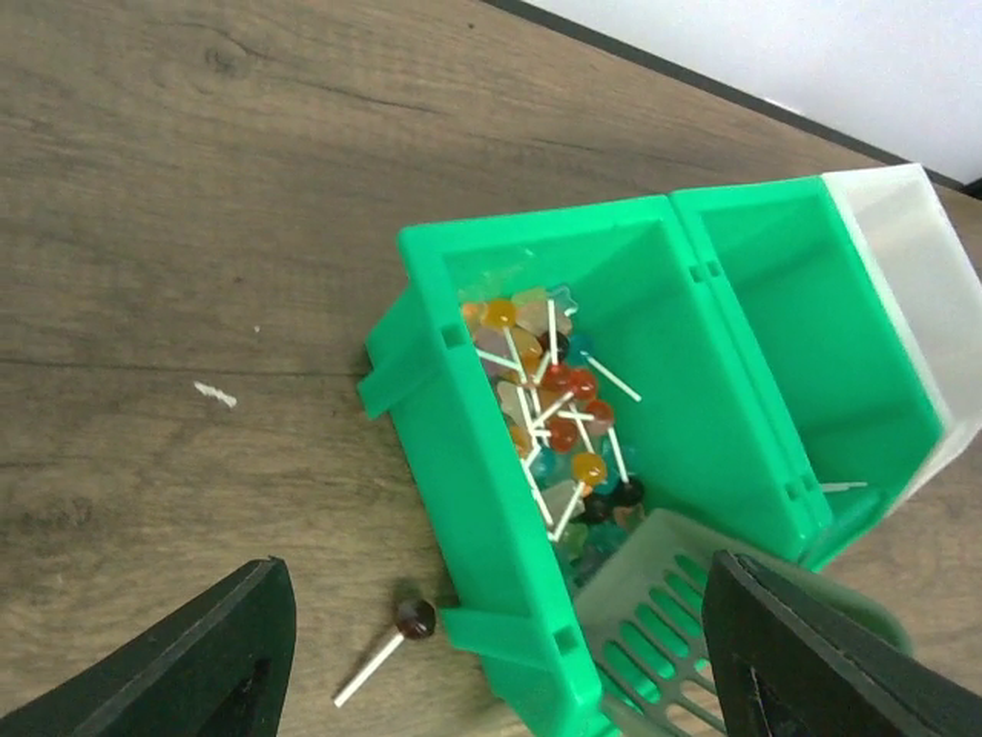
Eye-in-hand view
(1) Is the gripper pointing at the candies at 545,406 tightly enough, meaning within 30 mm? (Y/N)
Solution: N
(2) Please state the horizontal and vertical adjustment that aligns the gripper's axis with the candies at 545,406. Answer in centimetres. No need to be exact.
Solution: 2 right; 5 down
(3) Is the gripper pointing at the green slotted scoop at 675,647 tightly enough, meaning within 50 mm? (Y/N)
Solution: N
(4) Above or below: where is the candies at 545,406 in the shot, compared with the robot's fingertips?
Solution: above
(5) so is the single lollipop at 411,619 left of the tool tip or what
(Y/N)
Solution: Y
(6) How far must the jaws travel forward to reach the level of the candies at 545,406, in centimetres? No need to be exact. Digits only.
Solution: 16
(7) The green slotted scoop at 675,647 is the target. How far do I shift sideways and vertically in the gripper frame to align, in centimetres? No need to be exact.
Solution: 6 right; 9 down
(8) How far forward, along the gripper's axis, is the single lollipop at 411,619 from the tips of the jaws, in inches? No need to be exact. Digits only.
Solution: 3
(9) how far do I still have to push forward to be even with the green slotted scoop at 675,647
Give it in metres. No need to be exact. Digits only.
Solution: 0.07
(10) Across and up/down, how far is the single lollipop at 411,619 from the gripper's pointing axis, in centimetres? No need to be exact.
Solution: 3 left; 9 down
